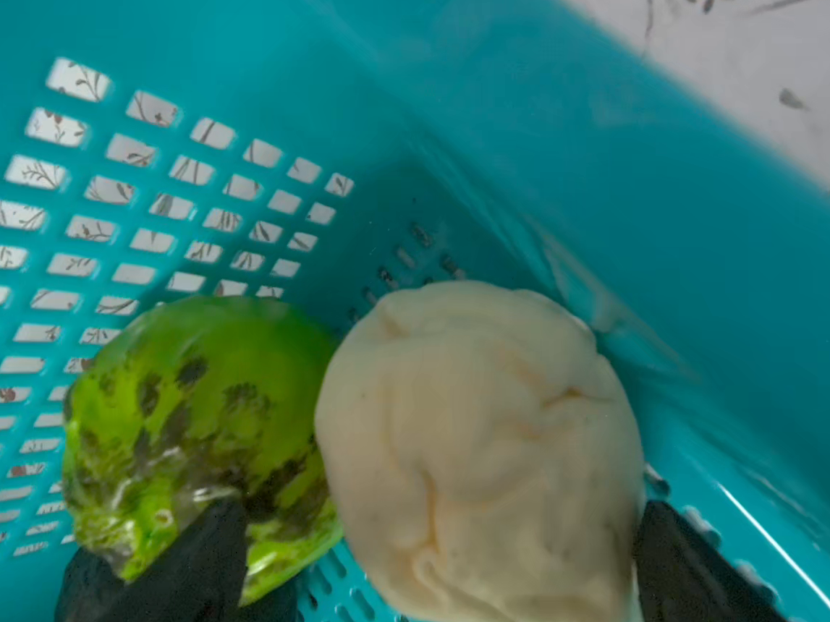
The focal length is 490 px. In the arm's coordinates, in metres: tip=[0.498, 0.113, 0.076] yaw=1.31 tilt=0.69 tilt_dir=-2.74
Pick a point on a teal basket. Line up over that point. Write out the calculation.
Teal basket: at (223, 81)
Spot straight below the gripper: (437, 529)
Error right in the picture ≈ -0.045 m
Error up in the picture ≈ 0.086 m
Picture right, in the arm's axes = (cos(yaw), sin(yaw)) = (cos(1.31), sin(1.31)) = (0.258, 0.966)
Picture up, in the arm's axes = (-sin(yaw), cos(yaw)) = (-0.966, 0.258)
Move = error right × picture right + error up × picture up = -0.045 × (0.258, 0.966) + 0.086 × (-0.966, 0.258) = (-0.095, -0.021) m
Target = tip + move = (0.498, 0.113) + (-0.095, -0.021) = (0.403, 0.092) m
Distance to move = √((-0.095)² + (-0.021)²) = 0.097 m
Lined up already (within 0.02 m)? 0.097 ≥ 0.02, so no
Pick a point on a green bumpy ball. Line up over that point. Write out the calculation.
Green bumpy ball: at (194, 401)
Spot straight below the gripper: (437, 529)
Error right in the picture ≈ -0.058 m
Error up in the picture ≈ 0.020 m
Picture right, in the arm's axes = (cos(yaw), sin(yaw)) = (cos(1.31), sin(1.31)) = (0.258, 0.966)
Picture up, in the arm's axes = (-sin(yaw), cos(yaw)) = (-0.966, 0.258)
Move = error right × picture right + error up × picture up = -0.058 × (0.258, 0.966) + 0.020 × (-0.966, 0.258) = (-0.034, -0.051) m
Target = tip + move = (0.498, 0.113) + (-0.034, -0.051) = (0.464, 0.062) m
Distance to move = √((-0.034)² + (-0.051)²) = 0.061 m
Lined up already (within 0.02 m)? 0.061 ≥ 0.02, so no
